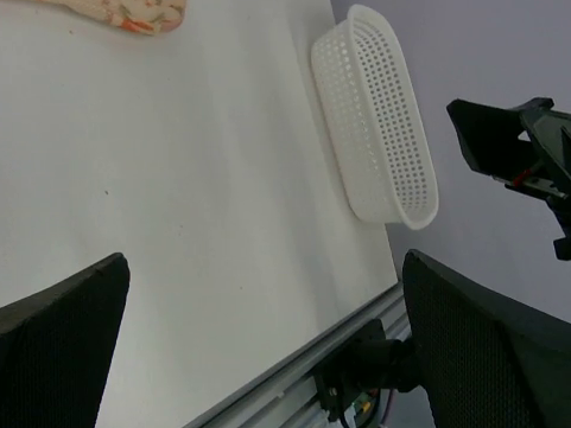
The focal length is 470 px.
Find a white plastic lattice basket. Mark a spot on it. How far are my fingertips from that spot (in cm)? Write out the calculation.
Where the fingertips would meet: pixel (260, 258), depth ≈ 14.9 cm
White plastic lattice basket: pixel (362, 80), depth ≈ 64.5 cm
Ahead = object depth − fingertip depth = 64.5 − 14.9 = 49.6 cm
Right of the fingertips ≈ 13.7 cm
Down from the fingertips ≈ -18.6 cm
Distance = √(ahead² + right² + down²) = √(49.6² + 13.7² + (-18.6)²) = 54.7 cm
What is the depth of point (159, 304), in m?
0.398
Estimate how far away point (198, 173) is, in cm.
46.9
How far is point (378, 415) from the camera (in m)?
0.660
